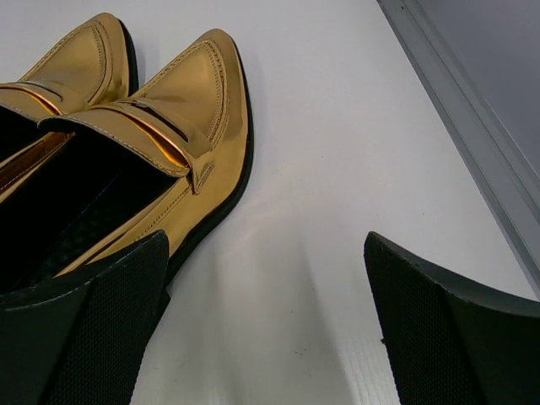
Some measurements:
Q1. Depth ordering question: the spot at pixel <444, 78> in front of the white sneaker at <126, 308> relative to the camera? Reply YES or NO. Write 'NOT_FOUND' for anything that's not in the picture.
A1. NOT_FOUND

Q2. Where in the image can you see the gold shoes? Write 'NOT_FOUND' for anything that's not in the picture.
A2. <181, 110>

